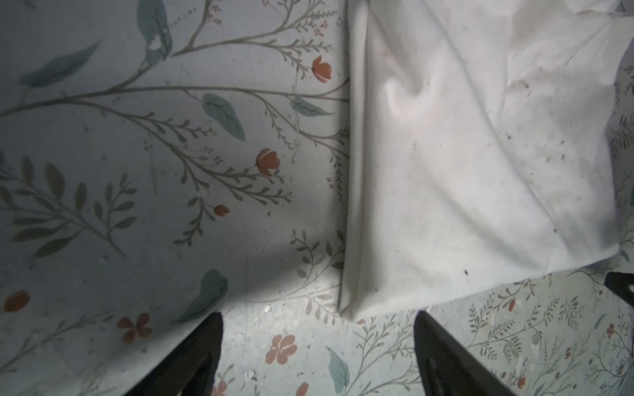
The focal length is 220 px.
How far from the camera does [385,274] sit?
118 mm

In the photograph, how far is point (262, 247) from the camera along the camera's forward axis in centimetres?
11.2

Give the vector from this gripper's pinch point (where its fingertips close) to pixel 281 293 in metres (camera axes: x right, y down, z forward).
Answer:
(-0.018, -0.004, 0.023)

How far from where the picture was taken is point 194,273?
101 millimetres

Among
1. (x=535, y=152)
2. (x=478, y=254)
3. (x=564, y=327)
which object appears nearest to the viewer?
(x=478, y=254)

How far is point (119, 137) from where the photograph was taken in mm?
88

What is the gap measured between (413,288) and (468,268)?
44mm

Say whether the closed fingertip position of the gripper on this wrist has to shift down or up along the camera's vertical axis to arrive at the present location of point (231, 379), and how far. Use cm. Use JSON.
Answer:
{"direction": "down", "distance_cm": 3.4}

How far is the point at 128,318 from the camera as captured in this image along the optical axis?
0.308ft

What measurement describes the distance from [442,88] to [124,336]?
0.602ft

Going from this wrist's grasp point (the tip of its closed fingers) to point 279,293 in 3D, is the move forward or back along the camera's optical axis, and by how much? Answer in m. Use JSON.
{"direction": "forward", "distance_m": 0.023}

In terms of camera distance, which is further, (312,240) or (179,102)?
(312,240)

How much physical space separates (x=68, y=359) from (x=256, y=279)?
0.07 m

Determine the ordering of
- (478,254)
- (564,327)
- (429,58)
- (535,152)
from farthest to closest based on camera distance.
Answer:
(564,327)
(535,152)
(478,254)
(429,58)

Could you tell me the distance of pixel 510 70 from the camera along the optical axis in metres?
0.16

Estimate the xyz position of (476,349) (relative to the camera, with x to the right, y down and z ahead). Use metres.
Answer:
(0.129, 0.116, 0.181)

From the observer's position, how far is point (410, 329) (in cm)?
15.3

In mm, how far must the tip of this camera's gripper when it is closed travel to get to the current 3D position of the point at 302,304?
29

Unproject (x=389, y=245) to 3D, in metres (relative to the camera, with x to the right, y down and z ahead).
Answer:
(0.038, 0.023, 0.119)

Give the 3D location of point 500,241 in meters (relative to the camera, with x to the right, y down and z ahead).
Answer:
(0.122, 0.027, 0.148)

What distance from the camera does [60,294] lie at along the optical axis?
0.09 metres

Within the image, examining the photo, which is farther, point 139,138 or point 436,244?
point 436,244

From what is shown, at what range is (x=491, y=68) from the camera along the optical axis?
0.15m

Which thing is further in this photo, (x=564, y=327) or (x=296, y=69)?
(x=564, y=327)

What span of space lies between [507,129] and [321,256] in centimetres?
17.1

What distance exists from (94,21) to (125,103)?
28 mm

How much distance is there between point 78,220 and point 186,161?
0.04 metres
